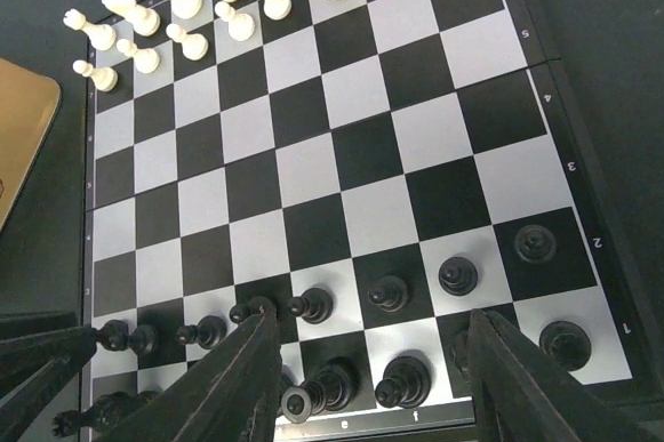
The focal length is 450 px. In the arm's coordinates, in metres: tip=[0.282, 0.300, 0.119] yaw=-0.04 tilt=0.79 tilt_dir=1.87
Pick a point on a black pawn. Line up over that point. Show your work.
Black pawn: at (458, 272)
Spot straight below the gripper: (447, 325)
Offset right in the image ≈ 0.007 m
Offset up in the image ≈ 0.020 m
Image right, in the arm's axes = (cos(yaw), sin(yaw)) = (cos(-0.04), sin(-0.04)) = (0.999, -0.040)
Image up, in the arm's axes = (-sin(yaw), cos(yaw)) = (0.040, 0.999)
Move = offset right × image right + offset up × image up = 0.007 × (0.999, -0.040) + 0.020 × (0.040, 0.999) = (0.008, 0.020) m
New position = tip + move = (0.282, 0.300) + (0.008, 0.020) = (0.290, 0.320) m
Length of the move = √(0.008² + 0.020²) = 0.022 m
Lined up before the move (within 0.02 m)? 0.022 ≥ 0.02, so no
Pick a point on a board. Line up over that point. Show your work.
Board: at (390, 128)
Spot straight below the gripper: (447, 325)
Offset right in the image ≈ -0.022 m
Offset up in the image ≈ 0.088 m
Image right, in the arm's axes = (cos(yaw), sin(yaw)) = (cos(-0.04), sin(-0.04)) = (0.999, -0.040)
Image up, in the arm's axes = (-sin(yaw), cos(yaw)) = (0.040, 0.999)
Move = offset right × image right + offset up × image up = -0.022 × (0.999, -0.040) + 0.088 × (0.040, 0.999) = (-0.018, 0.089) m
New position = tip + move = (0.282, 0.300) + (-0.018, 0.089) = (0.264, 0.389) m
Length of the move = √((-0.018)² + 0.089²) = 0.091 m
Lined up before the move (within 0.02 m)? 0.091 ≥ 0.02, so no
